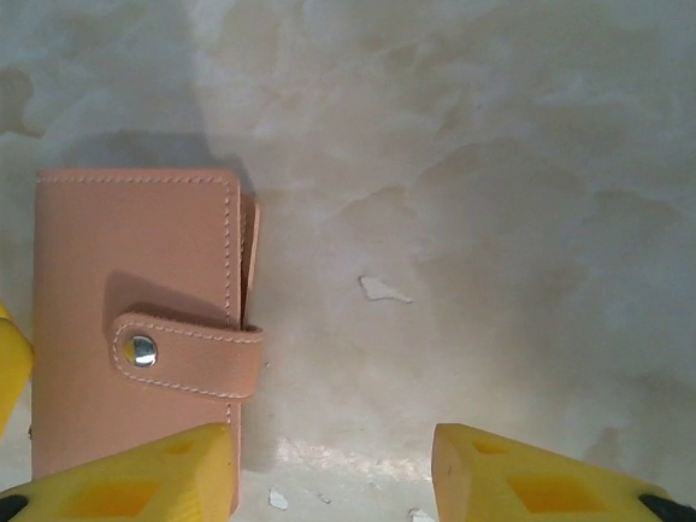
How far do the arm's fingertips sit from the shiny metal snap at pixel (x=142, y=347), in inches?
2.8

